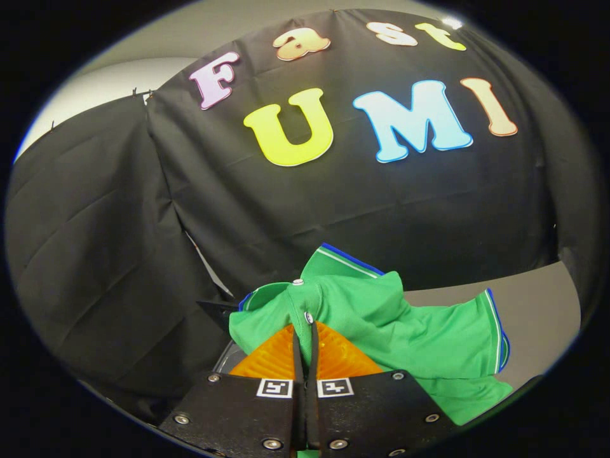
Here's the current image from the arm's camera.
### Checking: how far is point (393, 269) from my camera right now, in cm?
approximately 82.6 cm

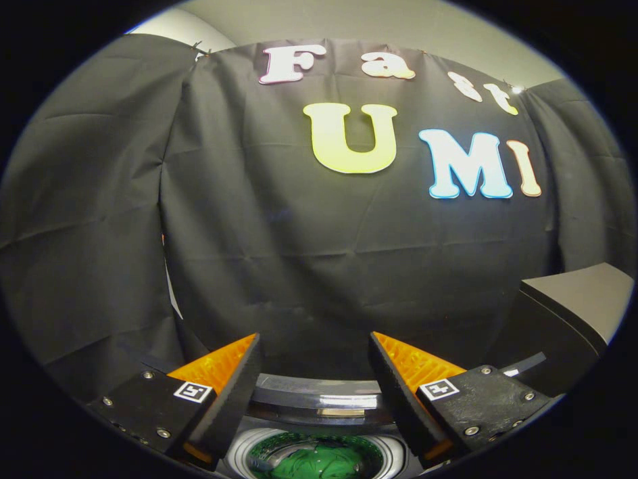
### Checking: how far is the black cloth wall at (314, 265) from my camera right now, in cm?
approximately 66.3 cm

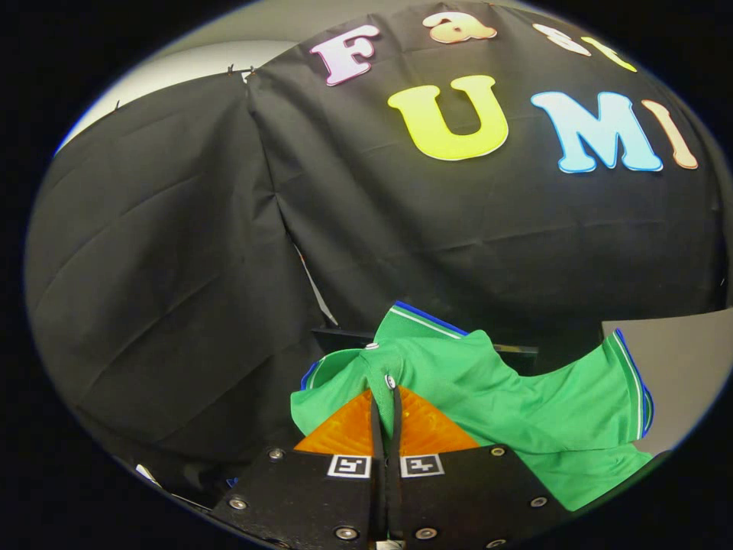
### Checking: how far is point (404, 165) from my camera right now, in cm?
approximately 65.9 cm

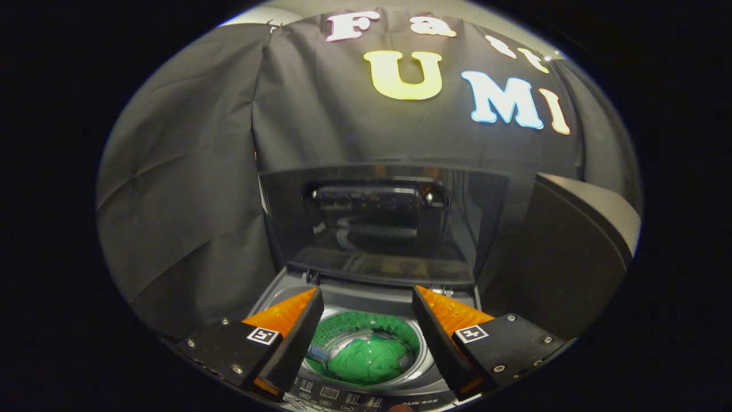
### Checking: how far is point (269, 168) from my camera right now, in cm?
approximately 62.0 cm

